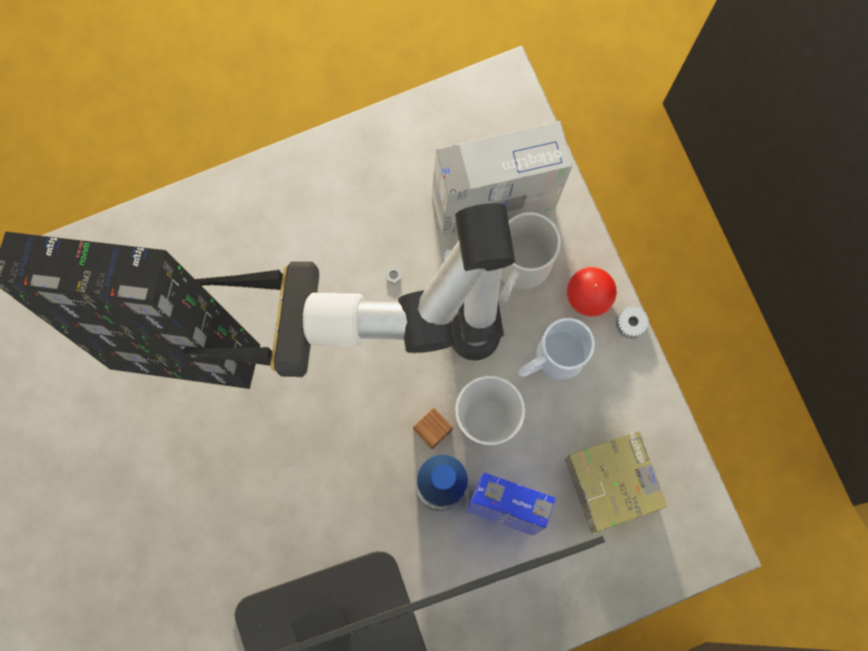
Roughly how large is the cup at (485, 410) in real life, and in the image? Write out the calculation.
Real span ≈ 8.9 cm
Opposite edges: (456, 410), (523, 410)
Apparent span = 523 - 456 = 67 px
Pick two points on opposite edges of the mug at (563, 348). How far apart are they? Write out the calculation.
Real span ≈ 8.2 cm
Opposite edges: (547, 374), (582, 322)
Apparent span = √((582 - 547)² + (374 - 322)²) = 63 px
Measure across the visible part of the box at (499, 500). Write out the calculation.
Real span ≈ 9.6 cm
Opposite edges: (473, 491), (548, 518)
Apparent span = √((548 - 473)² + (518 - 491)²) = 80 px
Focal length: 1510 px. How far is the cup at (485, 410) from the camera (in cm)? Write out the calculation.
Distance from the camera = focal length · real span / apparent span = 1510 · 8.9 / 67 = 200.6 cm
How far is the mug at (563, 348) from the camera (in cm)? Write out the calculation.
Distance from the camera = focal length · real span / apparent span = 1510 · 8.2 / 63 = 196.5 cm
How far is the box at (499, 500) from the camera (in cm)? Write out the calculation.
Distance from the camera = focal length · real span / apparent span = 1510 · 9.6 / 80 = 181.2 cm
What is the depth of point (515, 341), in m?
2.031
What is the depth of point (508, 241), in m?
1.485
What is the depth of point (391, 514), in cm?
198.2
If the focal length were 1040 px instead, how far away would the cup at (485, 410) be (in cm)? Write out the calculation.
Distance from the camera = focal length · real span / apparent span = 1040 · 8.9 / 67 = 138.1 cm
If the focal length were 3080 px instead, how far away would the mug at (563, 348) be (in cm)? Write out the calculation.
Distance from the camera = focal length · real span / apparent span = 3080 · 8.2 / 63 = 400.9 cm
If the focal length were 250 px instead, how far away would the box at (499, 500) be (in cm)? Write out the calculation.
Distance from the camera = focal length · real span / apparent span = 250 · 9.6 / 80 = 30.0 cm
